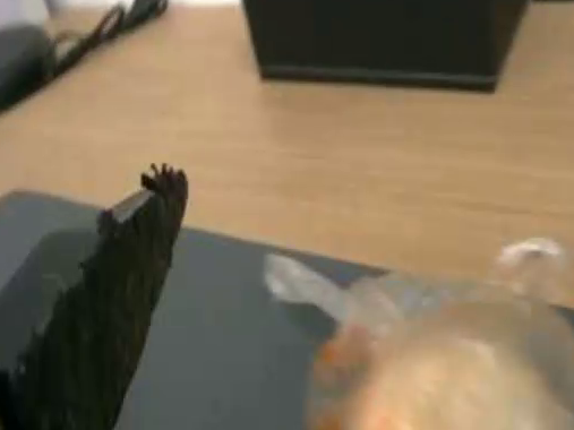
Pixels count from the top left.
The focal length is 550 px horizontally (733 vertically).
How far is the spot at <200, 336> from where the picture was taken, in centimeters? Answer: 29.3 cm
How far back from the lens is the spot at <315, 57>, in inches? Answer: 17.5 in
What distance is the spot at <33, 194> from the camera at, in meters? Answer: 0.455 m
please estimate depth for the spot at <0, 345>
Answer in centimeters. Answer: 8.2 cm
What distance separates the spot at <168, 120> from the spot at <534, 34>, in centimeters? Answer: 29.8 cm
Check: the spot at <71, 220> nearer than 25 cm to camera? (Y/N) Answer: N
